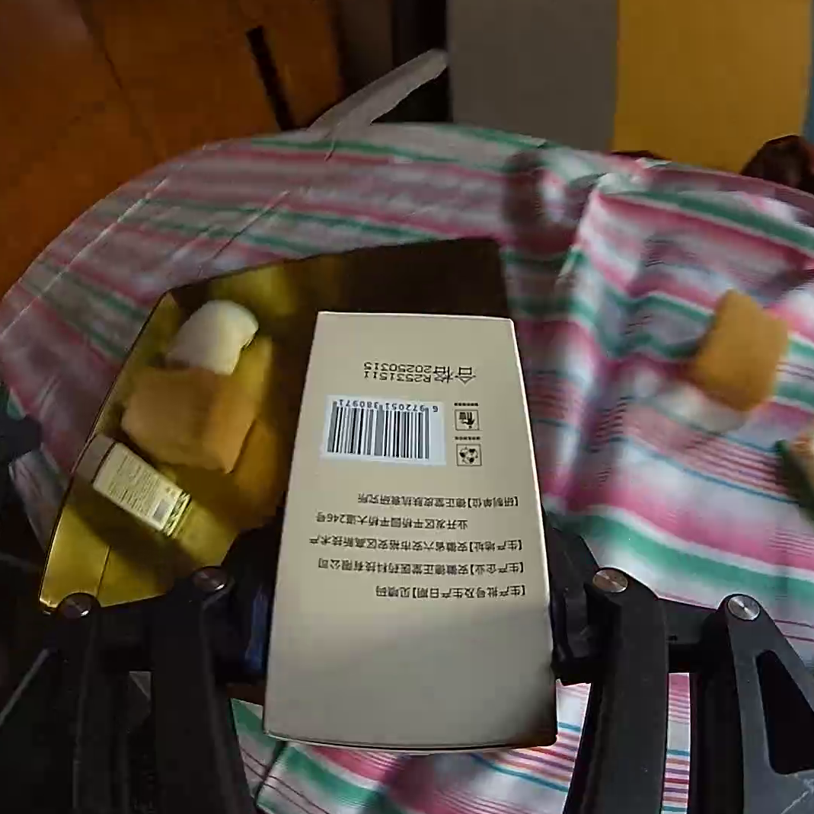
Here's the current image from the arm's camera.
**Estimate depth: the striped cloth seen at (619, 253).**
approx. 0.352m

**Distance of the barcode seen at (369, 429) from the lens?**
approx. 0.092m

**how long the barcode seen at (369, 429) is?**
approx. 0.024m

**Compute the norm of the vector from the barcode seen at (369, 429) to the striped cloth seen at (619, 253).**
approx. 0.334m

